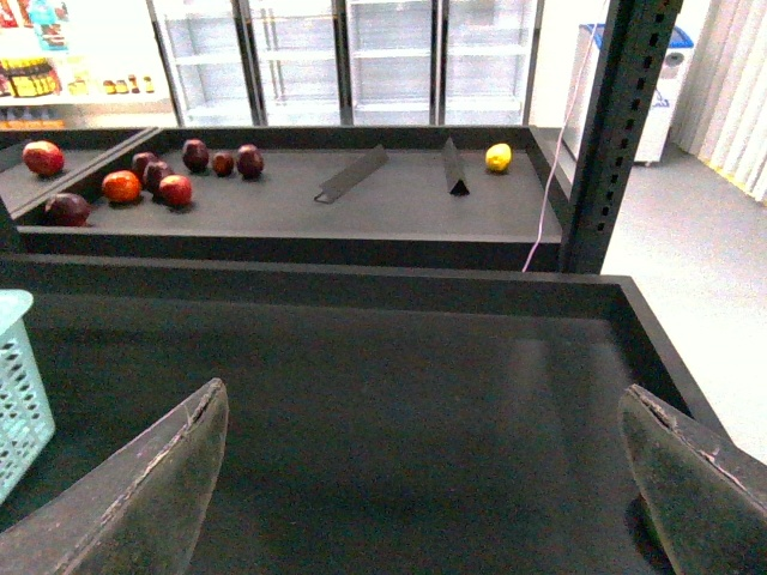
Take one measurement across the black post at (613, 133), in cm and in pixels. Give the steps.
Physical size ≈ 7.0 cm
Edge pixels: (586, 125), (638, 141)
Size in pixels = sqrt((638 - 586)^2 + (141 - 125)^2) = 54 px
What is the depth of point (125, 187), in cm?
119.2
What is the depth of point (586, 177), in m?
0.699
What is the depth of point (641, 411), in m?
0.093
